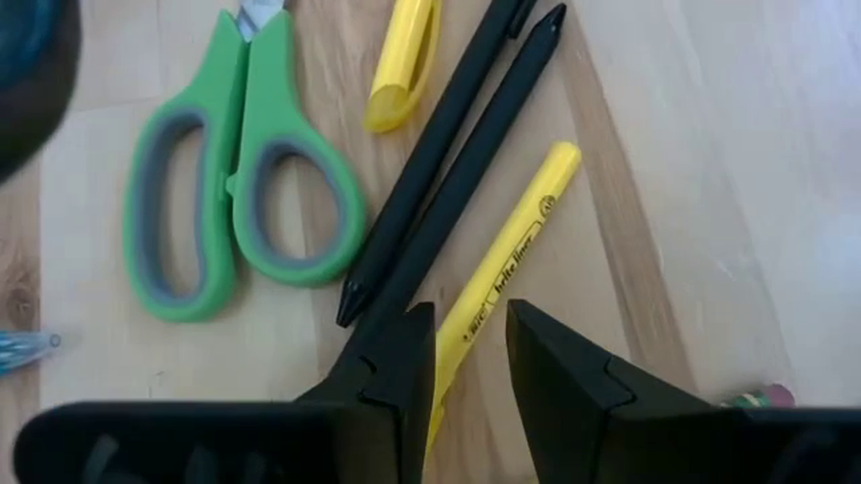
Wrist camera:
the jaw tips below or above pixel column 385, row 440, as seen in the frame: Above.
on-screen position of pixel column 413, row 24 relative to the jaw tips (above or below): Above.
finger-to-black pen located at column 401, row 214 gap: 4.1 centimetres.
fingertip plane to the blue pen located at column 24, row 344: 2.0 centimetres.
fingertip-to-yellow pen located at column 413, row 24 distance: 9.7 centimetres.
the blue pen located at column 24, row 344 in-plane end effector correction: 13.9 centimetres left / 2.0 centimetres down.
